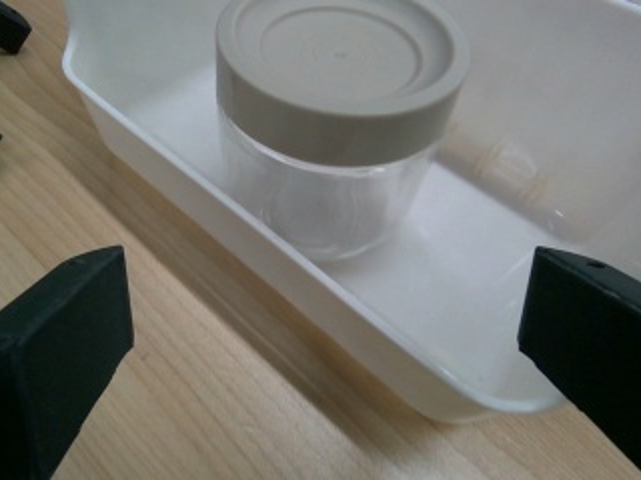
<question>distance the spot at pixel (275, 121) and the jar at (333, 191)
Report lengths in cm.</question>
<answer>Roughly 3.8cm</answer>
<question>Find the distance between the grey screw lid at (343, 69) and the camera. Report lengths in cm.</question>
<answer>Roughly 13.4cm</answer>
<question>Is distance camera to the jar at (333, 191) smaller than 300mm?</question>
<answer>Yes</answer>
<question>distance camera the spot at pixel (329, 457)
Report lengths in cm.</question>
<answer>Roughly 15.0cm</answer>
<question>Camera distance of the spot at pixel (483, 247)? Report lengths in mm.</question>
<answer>Roughly 208mm</answer>
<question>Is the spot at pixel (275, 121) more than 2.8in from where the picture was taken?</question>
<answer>Yes</answer>
